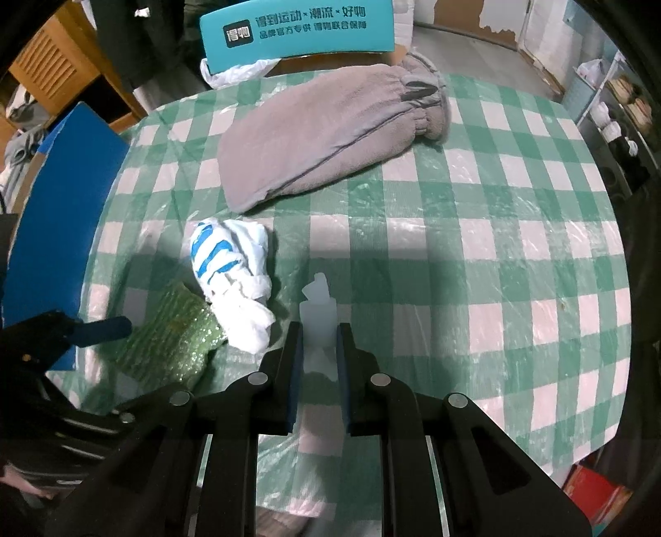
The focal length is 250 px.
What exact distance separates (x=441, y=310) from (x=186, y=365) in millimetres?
193

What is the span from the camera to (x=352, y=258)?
185 millimetres

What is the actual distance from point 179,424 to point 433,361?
0.503ft

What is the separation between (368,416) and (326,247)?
138 millimetres

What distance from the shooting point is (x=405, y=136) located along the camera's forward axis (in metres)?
0.174

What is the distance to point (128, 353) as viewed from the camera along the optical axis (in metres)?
0.169

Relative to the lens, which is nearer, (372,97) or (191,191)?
(372,97)

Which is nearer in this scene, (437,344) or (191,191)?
(437,344)

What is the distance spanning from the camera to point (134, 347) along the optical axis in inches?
6.78

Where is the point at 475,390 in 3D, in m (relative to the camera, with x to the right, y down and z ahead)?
(0.108, 0.085, 0.138)

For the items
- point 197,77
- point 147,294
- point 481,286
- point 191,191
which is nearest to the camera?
point 481,286

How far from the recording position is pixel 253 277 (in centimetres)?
15.1

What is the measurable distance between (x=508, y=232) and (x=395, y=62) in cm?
49.6

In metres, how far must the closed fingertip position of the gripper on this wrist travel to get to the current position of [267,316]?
0.038

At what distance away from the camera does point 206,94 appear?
23.7cm

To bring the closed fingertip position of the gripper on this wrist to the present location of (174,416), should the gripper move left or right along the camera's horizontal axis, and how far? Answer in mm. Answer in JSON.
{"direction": "left", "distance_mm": 43}

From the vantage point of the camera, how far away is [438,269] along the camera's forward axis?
17.2 centimetres

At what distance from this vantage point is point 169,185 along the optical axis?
221 mm

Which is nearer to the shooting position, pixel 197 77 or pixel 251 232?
pixel 251 232

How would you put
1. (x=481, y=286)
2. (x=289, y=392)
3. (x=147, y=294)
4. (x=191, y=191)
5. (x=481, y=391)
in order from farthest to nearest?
(x=191, y=191), (x=147, y=294), (x=481, y=286), (x=481, y=391), (x=289, y=392)

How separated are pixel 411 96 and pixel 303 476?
0.911 ft

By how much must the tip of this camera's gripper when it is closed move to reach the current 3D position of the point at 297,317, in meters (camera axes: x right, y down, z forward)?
(-0.017, -0.002, 0.047)

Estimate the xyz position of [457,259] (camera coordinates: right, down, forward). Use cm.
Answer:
(10.3, -0.6, 17.1)

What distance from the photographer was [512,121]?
182 millimetres

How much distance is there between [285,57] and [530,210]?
449 millimetres

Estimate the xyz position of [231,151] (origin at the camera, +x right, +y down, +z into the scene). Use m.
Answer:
(-0.078, -0.102, 0.198)

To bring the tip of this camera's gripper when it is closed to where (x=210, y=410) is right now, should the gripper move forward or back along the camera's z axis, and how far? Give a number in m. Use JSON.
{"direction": "back", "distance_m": 0.064}
